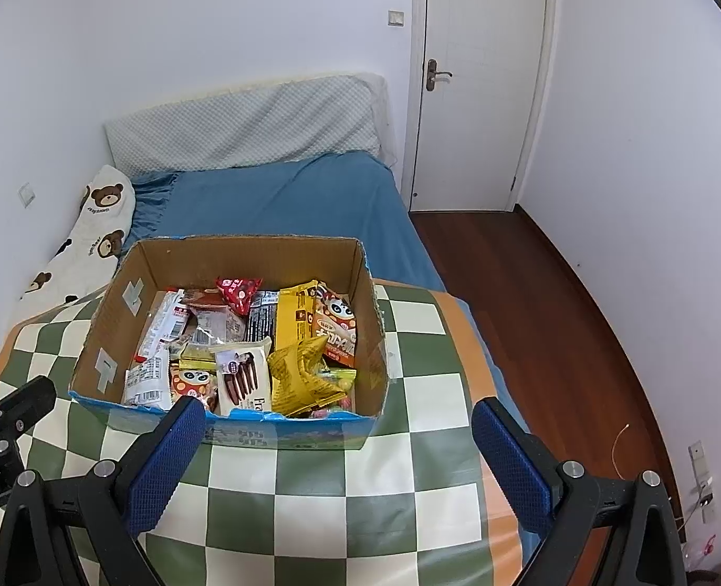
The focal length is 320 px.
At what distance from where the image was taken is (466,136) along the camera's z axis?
5.603ft

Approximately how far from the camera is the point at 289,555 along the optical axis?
243mm

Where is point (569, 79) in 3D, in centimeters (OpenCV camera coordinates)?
(123.7, -124.3, 128.3)

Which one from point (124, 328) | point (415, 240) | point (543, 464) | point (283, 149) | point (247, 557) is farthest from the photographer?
point (283, 149)

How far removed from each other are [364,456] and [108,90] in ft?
5.97

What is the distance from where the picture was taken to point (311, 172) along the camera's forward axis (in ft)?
4.51

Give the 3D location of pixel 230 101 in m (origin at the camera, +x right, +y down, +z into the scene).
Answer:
(-0.589, -0.903, 1.237)

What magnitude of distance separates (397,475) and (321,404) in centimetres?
11.9

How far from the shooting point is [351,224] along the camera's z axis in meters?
1.10

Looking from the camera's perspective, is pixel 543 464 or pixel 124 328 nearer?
pixel 543 464

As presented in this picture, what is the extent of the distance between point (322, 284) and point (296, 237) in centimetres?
7.0

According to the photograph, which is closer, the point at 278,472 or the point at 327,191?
the point at 278,472

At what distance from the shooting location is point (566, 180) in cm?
161.3

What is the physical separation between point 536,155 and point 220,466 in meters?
2.31

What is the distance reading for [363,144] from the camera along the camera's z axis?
5.022ft

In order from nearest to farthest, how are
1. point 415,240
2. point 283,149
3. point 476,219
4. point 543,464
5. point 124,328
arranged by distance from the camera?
1. point 543,464
2. point 124,328
3. point 415,240
4. point 283,149
5. point 476,219

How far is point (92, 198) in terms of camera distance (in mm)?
989

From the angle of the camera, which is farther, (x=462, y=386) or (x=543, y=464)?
(x=462, y=386)

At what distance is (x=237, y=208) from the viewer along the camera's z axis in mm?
1172

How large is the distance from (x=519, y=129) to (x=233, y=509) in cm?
224.4

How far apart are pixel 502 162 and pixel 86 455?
91.82 inches

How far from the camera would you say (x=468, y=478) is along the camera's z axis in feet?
1.02

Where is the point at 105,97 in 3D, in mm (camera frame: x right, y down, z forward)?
(-1228, -989, 1005)
